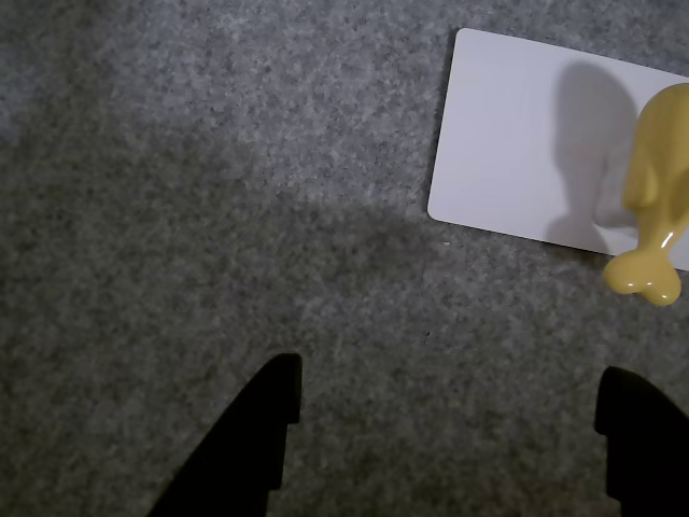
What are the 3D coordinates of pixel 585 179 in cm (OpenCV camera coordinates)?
(18.8, -6.0, 19.9)

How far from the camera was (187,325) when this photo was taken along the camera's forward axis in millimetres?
208

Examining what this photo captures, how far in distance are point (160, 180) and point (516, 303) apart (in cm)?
29.4

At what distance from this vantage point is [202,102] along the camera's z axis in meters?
0.21

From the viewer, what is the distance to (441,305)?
0.20 meters

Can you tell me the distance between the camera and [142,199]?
8.31 inches

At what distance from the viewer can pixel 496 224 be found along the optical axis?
0.659ft

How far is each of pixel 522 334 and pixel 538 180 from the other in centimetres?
11.8

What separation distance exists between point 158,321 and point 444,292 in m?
0.22

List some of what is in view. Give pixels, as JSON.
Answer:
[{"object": "white rectangular card", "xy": [517, 140]}, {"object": "yellow plastic egg topping", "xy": [652, 199]}]

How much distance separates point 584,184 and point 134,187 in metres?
0.35

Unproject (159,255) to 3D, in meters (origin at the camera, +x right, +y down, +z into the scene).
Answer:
(-0.140, -0.002, 0.210)

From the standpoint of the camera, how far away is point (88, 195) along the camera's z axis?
212 mm

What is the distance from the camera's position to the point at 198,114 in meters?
0.21

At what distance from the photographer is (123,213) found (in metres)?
0.21
